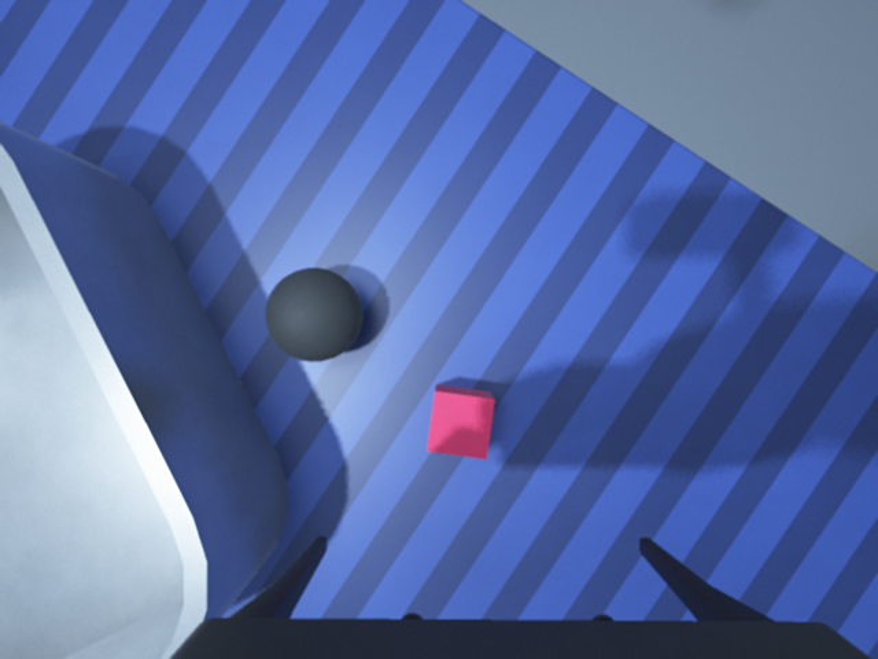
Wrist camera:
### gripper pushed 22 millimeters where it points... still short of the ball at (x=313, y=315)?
Yes.

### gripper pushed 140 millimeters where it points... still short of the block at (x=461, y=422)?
No.

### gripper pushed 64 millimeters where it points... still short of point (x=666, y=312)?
Yes.

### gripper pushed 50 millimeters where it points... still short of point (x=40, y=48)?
Yes.

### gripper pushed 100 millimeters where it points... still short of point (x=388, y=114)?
No.

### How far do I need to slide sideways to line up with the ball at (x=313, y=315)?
Probably 6.7 centimeters to the left.

